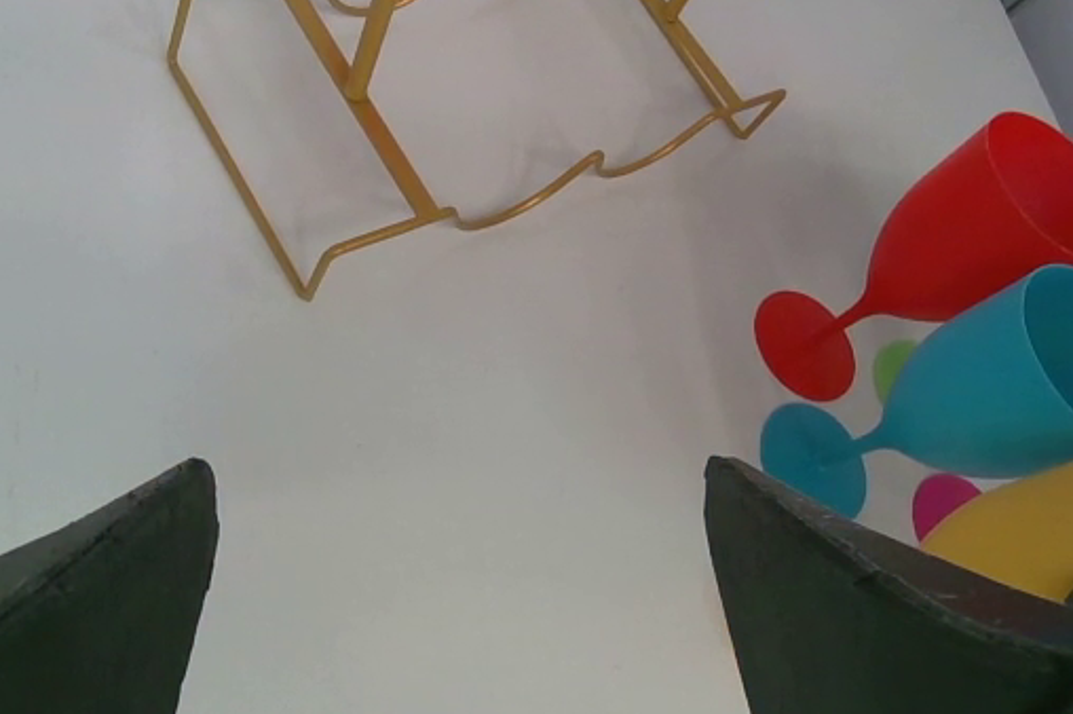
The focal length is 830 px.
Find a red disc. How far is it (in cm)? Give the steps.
Location: (814, 368)
Opposite edges: (762, 304), (847, 389)
Apparent size = √((847 − 762)² + (389 − 304)²) = 120 px
Physical size ≈ 7.4 cm
Depth = focal length × physical size / apparent size = 830 × 7.4 / 120 = 51.2 cm
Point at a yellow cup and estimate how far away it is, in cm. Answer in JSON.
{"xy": [1044, 535], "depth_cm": 28.8}
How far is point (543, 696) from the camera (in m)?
0.360
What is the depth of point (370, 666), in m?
0.339
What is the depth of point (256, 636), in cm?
32.7
